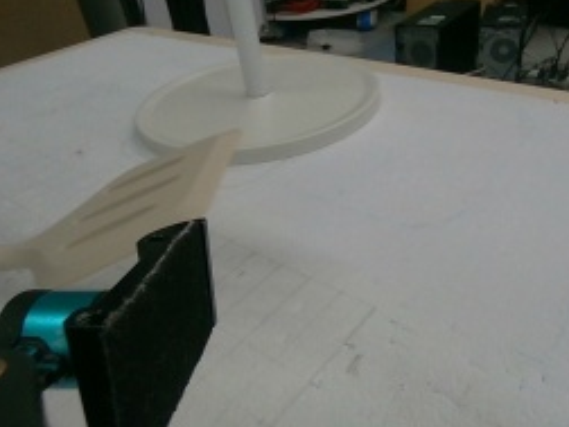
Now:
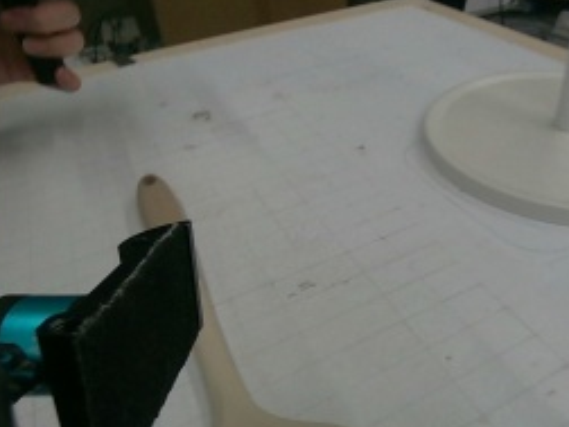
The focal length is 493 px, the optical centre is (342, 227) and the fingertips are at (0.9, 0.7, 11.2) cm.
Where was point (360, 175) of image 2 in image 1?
[77, 173]
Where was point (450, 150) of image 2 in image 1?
[160, 133]
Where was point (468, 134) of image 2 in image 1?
[175, 117]
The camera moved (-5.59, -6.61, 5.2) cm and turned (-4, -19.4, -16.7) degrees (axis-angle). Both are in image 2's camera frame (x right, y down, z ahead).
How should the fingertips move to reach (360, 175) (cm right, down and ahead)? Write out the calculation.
Same point in image 1: (77, 173)
Lens distortion: small
With the camera's turn undone = (77, 173) rotated by (4, 19.4, 16.7) degrees = (289, 101)
Shift in y = 101 − 175 = -74 px
Pixels from centre = 101 − 227 = -126 px
Depth = (focal length × move down − pixels from centre × move ahead) ÷ shift = (493 × (-6.61) − (-126) × 5.2) ÷ (-74) = (-3258.73 − (-655.2)) ÷ (-74) = -2603.53 ÷ (-74) = 35.2 cm
Right of the camera = (x − centre x) × depth ÷ focal length = (360 − 342) × 35.2 ÷ 493 = 1.3 cm
Down from the camera = (y − centre y) × depth ÷ focal length = (175 − 227) × 35.2 ÷ 493 = -3.7 cm
Offset = (right, down, depth) − fingertips = (1.3, -3.7, 35.2) − (0.9, 0.7, 11.2) = (0.4, -4.4, 24.0) cm
Between the fingers? no
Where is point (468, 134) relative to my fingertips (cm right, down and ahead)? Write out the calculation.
Same point in image 1: (175, 117)
Lens distortion: small
With the camera's turn undone = (175, 117) rotated by (4, 19.4, 16.7) degrees = (386, 67)
Shift in x = 386 − 468 = -82 px
Pixels from centre = 386 − 342 = 44 px
Depth = (focal length × move right − pixels from centre × move ahead) ÷ shift = (493 × (-5.59) − 44 × 5.2) ÷ (-82) = (-2755.87 − 228.8) ÷ (-82) = -2984.67 ÷ (-82) = 36.4 cm
Right of the camera = (x − centre x) × depth ÷ focal length = (468 − 342) × 36.4 ÷ 493 = 9.3 cm
Down from the camera = (y − centre y) × depth ÷ focal length = (134 − 227) × 36.4 ÷ 493 = -6.9 cm
Offset = (right, down, depth) − fingertips = (9.3, -6.9, 36.4) − (0.9, 0.7, 11.2) = (8.4, -7.6, 25.2) cm
Between the fingers? no
